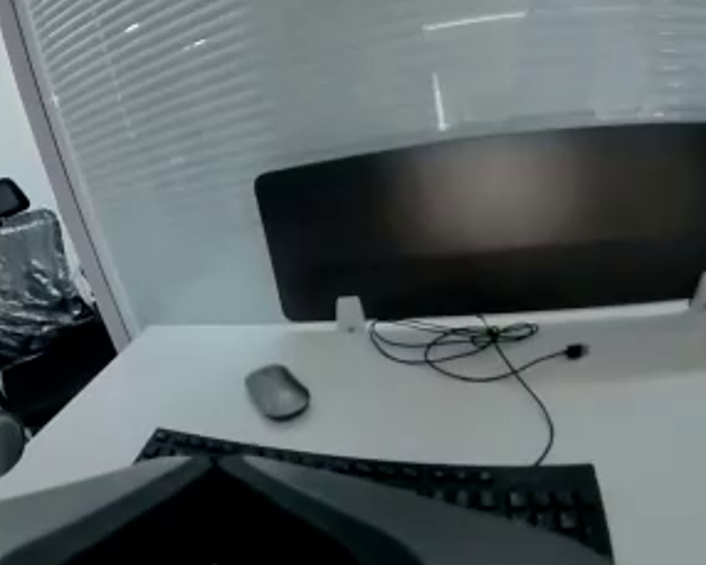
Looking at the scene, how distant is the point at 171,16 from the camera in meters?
0.435

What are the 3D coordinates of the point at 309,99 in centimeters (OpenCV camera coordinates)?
(-4.7, -24.8, 48.5)

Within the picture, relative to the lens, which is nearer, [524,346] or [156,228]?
[524,346]

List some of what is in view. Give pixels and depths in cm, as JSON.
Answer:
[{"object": "mouse", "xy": [277, 391], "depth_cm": 44.4}]

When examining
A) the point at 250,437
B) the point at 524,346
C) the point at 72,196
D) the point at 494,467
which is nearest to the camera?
the point at 494,467

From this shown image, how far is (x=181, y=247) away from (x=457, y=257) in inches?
17.30

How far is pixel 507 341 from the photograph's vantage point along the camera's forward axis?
51.5cm

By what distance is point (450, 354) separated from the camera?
50.7 centimetres

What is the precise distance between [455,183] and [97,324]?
1458 millimetres

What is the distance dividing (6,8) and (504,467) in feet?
3.279

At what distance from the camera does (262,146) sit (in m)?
0.516

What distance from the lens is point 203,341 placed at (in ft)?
1.937

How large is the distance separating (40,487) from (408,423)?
1.424 ft

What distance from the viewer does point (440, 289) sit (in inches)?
21.25

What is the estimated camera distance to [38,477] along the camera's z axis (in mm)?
313

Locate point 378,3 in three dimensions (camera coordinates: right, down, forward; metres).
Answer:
(0.056, -0.347, 0.427)

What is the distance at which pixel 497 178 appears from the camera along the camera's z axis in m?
0.467

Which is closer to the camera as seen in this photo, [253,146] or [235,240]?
[253,146]
